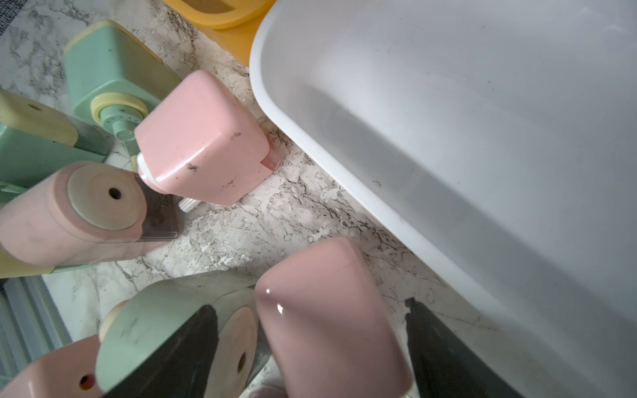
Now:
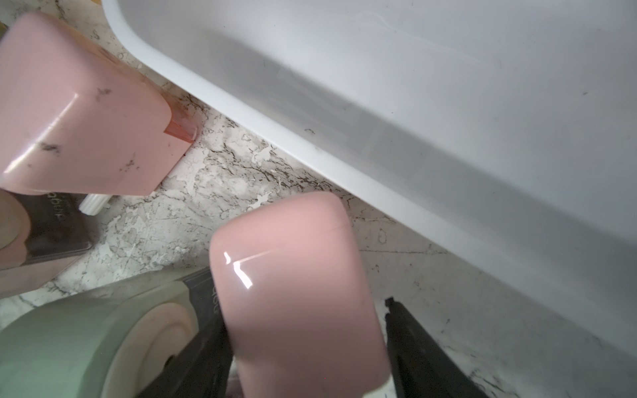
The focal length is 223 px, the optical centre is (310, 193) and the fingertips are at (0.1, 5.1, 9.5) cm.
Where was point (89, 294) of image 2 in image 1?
[186, 282]
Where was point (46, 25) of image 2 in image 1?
[210, 81]
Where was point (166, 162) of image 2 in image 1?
[251, 183]
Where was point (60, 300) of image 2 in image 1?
[168, 281]
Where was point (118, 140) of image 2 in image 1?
[231, 166]
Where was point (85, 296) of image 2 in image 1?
[185, 283]
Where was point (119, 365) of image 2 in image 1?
[217, 350]
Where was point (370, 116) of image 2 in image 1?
[432, 179]
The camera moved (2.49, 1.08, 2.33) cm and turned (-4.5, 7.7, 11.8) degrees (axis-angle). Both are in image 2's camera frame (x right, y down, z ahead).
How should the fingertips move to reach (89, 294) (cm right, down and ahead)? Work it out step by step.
Same point in image 1: (186, 282)
Lens distortion: small
Without the rotation = (186, 282) rotated by (4.5, -7.7, -11.8) degrees = (170, 296)
Disparity in x = 170 - 89 = 81 px
Pixels from centre = 170 - 310 = -140 px
Depth = (focal length · move right - pixels from centre · move ahead) / disparity = (223 · 2.49 - (-140) · 2.33) / 81 = (555.27 - (-326.2)) / 81 = 881.47 / 81 = 10.9 cm
Right of the camera ≈ -10.8 cm
Down from the camera ≈ 4.7 cm
From the fingertips = (right, down, depth) - fingertips = (-10.8, 4.7, 10.9) - (0.1, 5.1, 9.5) = (-10.9, -0.4, 1.4) cm
Between the fingers? no
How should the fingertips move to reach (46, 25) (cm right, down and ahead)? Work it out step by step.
Same point in image 1: (210, 81)
Lens distortion: small
Without the rotation = (210, 81) rotated by (4.5, -7.7, -11.8) degrees = (140, 77)
Disparity in x = 140 - 46 = 94 px
Pixels from centre = 140 - 310 = -170 px
Depth = (focal length · move right - pixels from centre · move ahead) / disparity = (223 · 2.49 - (-170) · 2.33) / 94 = (555.27 - (-396.1)) / 94 = 951.37 / 94 = 10.1 cm
Right of the camera ≈ -12.0 cm
Down from the camera ≈ -7.1 cm
From the fingertips = (right, down, depth) - fingertips = (-12.0, -7.1, 10.1) - (0.1, 5.1, 9.5) = (-12.1, -12.2, 0.6) cm
Between the fingers? no
